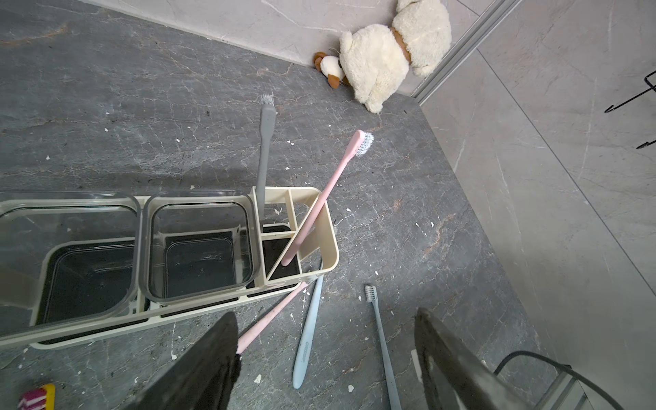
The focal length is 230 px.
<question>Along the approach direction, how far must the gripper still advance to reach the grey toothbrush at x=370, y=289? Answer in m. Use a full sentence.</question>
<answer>Along the gripper's pointing direction, the grey toothbrush at x=370, y=289 lies ahead of the fingertips by 0.187m.</answer>
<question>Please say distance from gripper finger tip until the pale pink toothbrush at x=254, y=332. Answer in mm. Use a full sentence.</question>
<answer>The gap between the jaw tips and the pale pink toothbrush at x=254, y=332 is about 197mm.</answer>
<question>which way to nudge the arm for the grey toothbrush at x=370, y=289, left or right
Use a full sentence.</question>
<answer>The side of the gripper that the grey toothbrush at x=370, y=289 is on is the right.</answer>
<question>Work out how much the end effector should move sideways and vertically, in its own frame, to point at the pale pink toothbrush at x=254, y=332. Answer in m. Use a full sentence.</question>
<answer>Aligning the claw with the pale pink toothbrush at x=254, y=332 in the end effector's frame takes 0.081m left and 0.150m down.</answer>
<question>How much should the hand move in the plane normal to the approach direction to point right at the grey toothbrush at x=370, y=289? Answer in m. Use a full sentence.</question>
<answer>The sideways and vertical offset from the gripper's axis to the grey toothbrush at x=370, y=289 is 0.064m right and 0.185m down.</answer>
